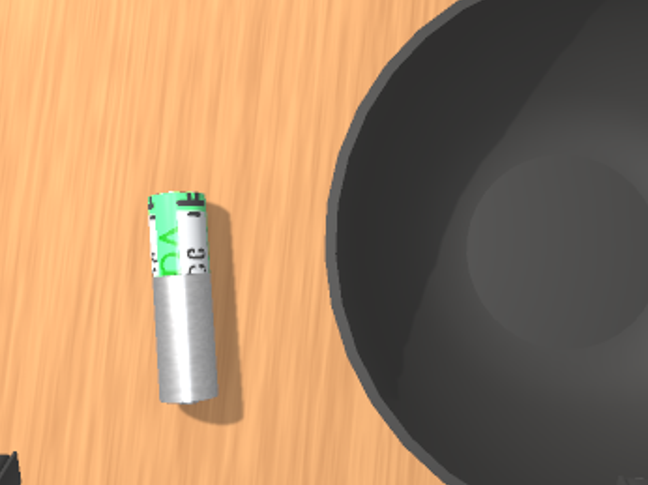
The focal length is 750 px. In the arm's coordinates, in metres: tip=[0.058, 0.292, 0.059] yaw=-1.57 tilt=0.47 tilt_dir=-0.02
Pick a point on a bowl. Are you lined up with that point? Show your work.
Bowl: at (617, 248)
Where the gripper would land: (317, 391)
Gap right in the picture ≈ 0.097 m
Gap up in the picture ≈ 0.051 m
Picture right, in the arm's axes = (cos(yaw), sin(yaw)) = (cos(-1.57), sin(-1.57)) = (0.001, -1.000)
Picture up, in the arm's axes = (-sin(yaw), cos(yaw)) = (1.000, 0.001)
Move = gap right * picture right + gap up * picture up = 0.097 * (0.001, -1.000) + 0.051 * (1.000, 0.001) = (0.051, -0.097) m
Target = tip + move = (0.058, 0.292) + (0.051, -0.097) = (0.109, 0.195) m
Length of the move = sqrt(0.051^2 + (-0.097)^2) = 0.110 m
Lined up (within 0.02 m)? 0.110 >= 0.02, so no
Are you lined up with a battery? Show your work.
Battery: at (182, 296)
Where the gripper would land: (317, 391)
Gap right in the picture ≈ -0.043 m
Gap up in the picture ≈ 0.030 m
Picture right, in the arm's axes = (cos(yaw), sin(yaw)) = (cos(-1.57), sin(-1.57)) = (0.001, -1.000)
Picture up, in the arm's axes = (-sin(yaw), cos(yaw)) = (1.000, 0.001)
Move = gap right * picture right + gap up * picture up = -0.043 * (0.001, -1.000) + 0.030 * (1.000, 0.001) = (0.030, 0.043) m
Target = tip + move = (0.058, 0.292) + (0.030, 0.043) = (0.088, 0.335) m
Length of the move = sqrt(0.030^2 + 0.043^2) = 0.052 m
Lined up (within 0.02 m)? 0.052 >= 0.02, so no
